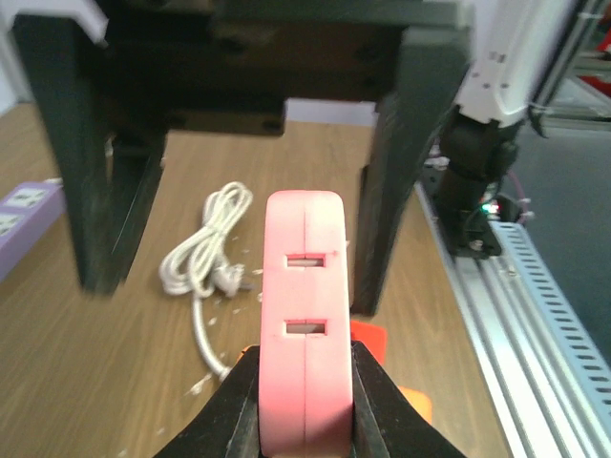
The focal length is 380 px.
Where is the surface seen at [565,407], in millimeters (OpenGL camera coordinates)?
(234, -157, -332)

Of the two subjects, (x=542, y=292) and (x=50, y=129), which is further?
(x=542, y=292)

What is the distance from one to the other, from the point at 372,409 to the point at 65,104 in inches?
4.22

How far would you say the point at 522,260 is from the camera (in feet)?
1.543

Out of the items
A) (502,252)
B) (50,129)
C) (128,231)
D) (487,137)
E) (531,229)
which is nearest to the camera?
(50,129)

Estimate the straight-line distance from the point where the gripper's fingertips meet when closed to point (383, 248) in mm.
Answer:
39

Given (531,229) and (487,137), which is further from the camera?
(531,229)

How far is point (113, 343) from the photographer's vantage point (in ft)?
1.133

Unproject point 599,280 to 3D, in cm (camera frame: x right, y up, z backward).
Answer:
(36.3, -5.8, -45.6)

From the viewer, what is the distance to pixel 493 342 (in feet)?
1.239

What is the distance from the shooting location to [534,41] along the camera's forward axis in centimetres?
36.5

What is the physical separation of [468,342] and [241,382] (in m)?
0.360

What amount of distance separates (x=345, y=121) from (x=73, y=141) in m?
0.694

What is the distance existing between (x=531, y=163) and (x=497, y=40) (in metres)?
0.356

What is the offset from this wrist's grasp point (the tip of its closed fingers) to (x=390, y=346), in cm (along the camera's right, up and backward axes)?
(8.4, -7.7, -26.9)

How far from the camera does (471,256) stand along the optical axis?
466mm

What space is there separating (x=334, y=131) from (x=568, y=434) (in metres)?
0.550

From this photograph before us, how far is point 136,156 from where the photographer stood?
14.4cm

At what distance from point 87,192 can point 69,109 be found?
2.3 cm

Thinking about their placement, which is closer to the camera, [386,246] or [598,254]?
[386,246]

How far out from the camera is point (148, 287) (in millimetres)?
397

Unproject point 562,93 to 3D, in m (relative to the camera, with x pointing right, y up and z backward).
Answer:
(0.651, 0.350, -0.932)

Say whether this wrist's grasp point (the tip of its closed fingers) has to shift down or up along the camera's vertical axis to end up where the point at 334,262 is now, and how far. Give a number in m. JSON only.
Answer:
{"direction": "up", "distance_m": 0.028}

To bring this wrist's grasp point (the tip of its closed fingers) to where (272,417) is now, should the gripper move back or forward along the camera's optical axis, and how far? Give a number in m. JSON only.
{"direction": "back", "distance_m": 0.029}

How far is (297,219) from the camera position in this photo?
8.0 centimetres

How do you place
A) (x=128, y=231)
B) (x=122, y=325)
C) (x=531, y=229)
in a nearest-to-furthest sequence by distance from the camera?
(x=128, y=231) → (x=122, y=325) → (x=531, y=229)

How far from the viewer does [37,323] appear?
355 millimetres
